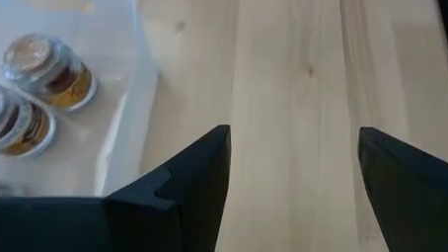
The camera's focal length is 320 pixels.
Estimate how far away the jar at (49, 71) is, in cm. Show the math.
Actual size ≈ 6.4 cm
Opposite edges: (11, 43), (89, 100)
Size in pixels = √((89 - 11)² + (100 - 43)²) = 97 px
Distance = focal length × actual size / size in pixels = 320 × 6.4 / 97 = 21.1 cm
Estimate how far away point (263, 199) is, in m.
0.23
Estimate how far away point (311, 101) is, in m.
0.26
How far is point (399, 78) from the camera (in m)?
0.27
